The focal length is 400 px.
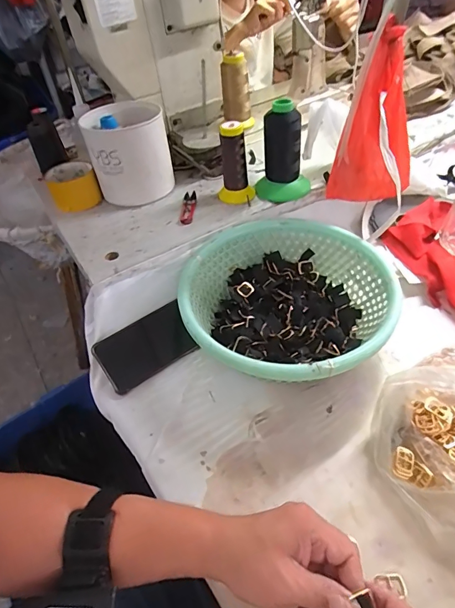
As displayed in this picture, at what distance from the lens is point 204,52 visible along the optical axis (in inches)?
28.06

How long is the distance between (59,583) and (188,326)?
253 mm

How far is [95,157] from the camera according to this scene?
2.091 feet

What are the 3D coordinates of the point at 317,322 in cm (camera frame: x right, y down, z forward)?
(10.9, 2.2, 49.1)

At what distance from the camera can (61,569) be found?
1.028 ft

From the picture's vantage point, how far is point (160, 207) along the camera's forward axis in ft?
2.17

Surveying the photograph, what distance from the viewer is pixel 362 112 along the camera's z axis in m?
0.52

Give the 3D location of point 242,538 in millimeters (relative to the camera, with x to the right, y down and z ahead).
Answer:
(12, 180, 315)

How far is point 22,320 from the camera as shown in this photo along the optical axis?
5.152ft

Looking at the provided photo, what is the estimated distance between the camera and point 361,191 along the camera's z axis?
0.58 metres

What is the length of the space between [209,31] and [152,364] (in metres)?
0.56

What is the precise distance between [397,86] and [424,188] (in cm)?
23.9

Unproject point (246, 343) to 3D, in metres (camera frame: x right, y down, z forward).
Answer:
(0.022, 0.047, 0.478)

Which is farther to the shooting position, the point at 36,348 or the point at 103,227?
the point at 36,348

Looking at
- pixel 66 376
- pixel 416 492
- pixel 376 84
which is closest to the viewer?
pixel 416 492

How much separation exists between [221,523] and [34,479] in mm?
166

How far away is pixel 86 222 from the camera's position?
65.0 cm

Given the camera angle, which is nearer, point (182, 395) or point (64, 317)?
point (182, 395)

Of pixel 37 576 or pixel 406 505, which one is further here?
pixel 406 505

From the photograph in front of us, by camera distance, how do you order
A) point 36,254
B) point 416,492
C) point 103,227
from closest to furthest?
point 416,492 < point 103,227 < point 36,254

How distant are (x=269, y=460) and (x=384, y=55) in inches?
19.50

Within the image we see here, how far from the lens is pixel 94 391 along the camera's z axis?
0.53 metres

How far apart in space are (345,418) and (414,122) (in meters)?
0.63
